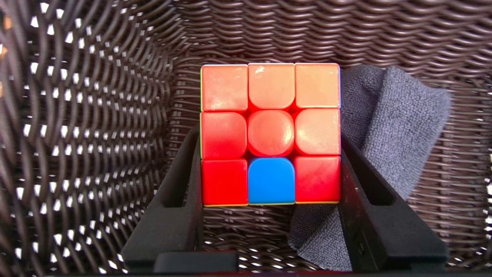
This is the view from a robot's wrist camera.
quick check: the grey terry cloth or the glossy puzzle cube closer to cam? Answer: The nearer one is the glossy puzzle cube.
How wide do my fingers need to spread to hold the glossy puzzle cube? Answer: I'd estimate 2.4 in.
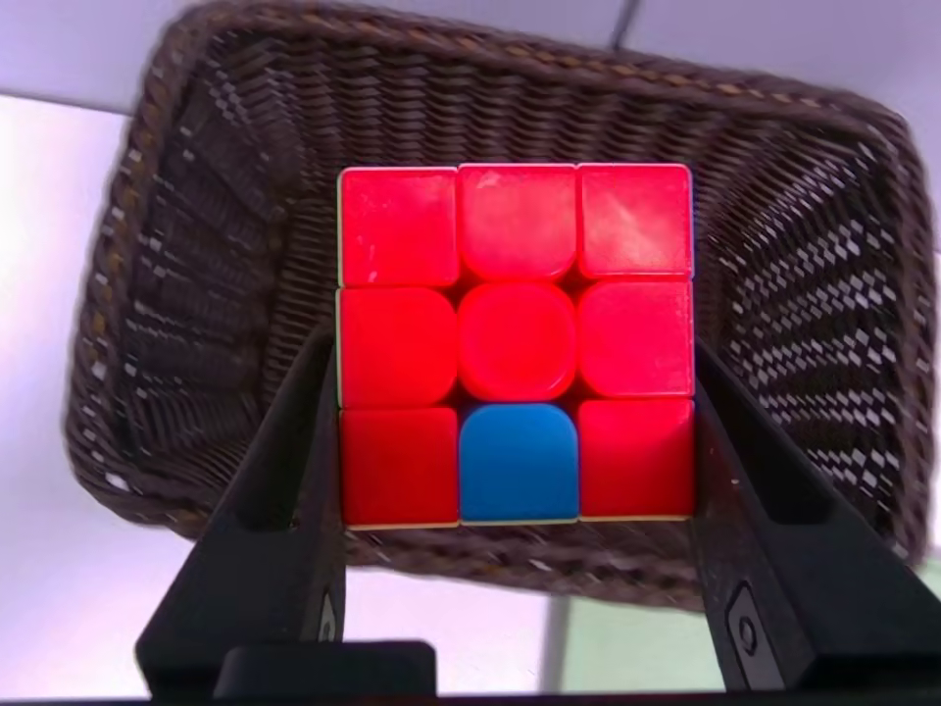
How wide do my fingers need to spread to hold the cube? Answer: I'd estimate 0.8 in.
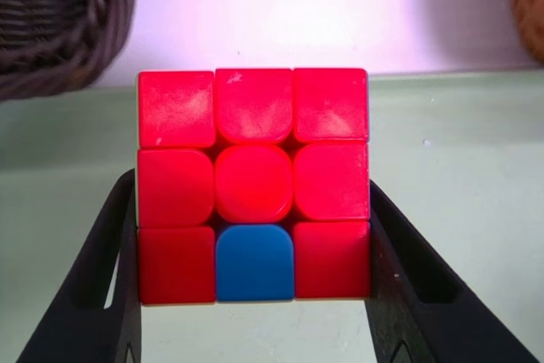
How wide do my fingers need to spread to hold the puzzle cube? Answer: I'd estimate 2.3 in.
